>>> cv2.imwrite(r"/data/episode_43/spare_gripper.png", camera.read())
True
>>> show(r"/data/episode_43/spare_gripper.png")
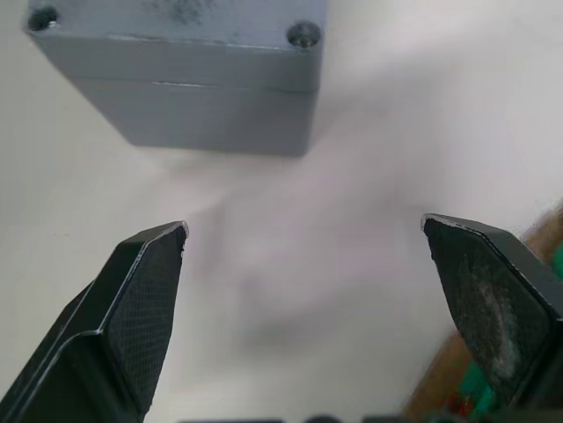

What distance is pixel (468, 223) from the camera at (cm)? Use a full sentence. The camera depth at pixel (468, 223) is 9 centimeters.
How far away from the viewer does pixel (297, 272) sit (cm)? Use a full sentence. The camera sees pixel (297, 272) at a depth of 12 centimeters.
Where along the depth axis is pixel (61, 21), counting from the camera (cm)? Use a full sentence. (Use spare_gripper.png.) The camera depth at pixel (61, 21) is 8 centimeters.
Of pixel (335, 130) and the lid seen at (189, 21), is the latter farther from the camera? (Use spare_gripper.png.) Nope.
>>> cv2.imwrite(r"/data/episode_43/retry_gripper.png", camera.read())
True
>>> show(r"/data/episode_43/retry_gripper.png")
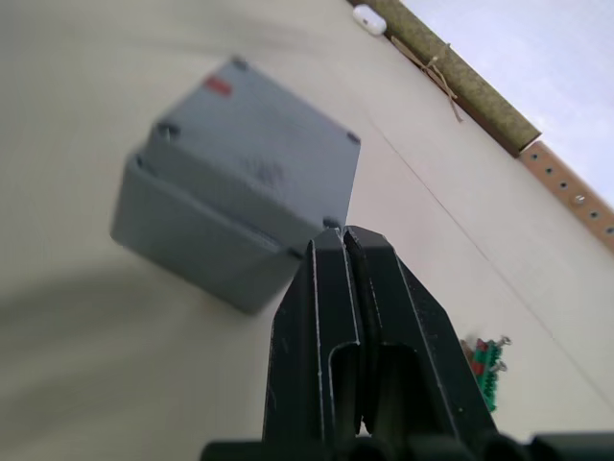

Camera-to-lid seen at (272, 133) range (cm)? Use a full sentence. The distance from the camera to the lid seen at (272, 133) is 14 centimeters.
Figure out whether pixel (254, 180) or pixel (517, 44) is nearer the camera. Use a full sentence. Depth-wise, of pixel (517, 44) and pixel (254, 180), the nearer is pixel (254, 180).
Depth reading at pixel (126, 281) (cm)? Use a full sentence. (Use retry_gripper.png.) Pixel (126, 281) appears at a camera distance of 13 centimeters.
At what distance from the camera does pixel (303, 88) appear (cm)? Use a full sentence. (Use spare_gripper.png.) Measured from the camera, pixel (303, 88) is 9 centimeters away.
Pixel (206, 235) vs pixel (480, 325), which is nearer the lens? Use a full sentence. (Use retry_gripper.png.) From the camera's viewpoint, the closer of pixel (206, 235) and pixel (480, 325) is pixel (206, 235).
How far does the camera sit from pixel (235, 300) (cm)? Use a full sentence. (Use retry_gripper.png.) The range from the camera to pixel (235, 300) is 14 centimeters.
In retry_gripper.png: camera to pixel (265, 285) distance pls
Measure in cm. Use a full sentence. Pixel (265, 285) sits 13 centimeters from the camera.
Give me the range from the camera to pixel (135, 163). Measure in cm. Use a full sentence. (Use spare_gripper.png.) In camera coordinates, pixel (135, 163) has a depth of 13 centimeters.
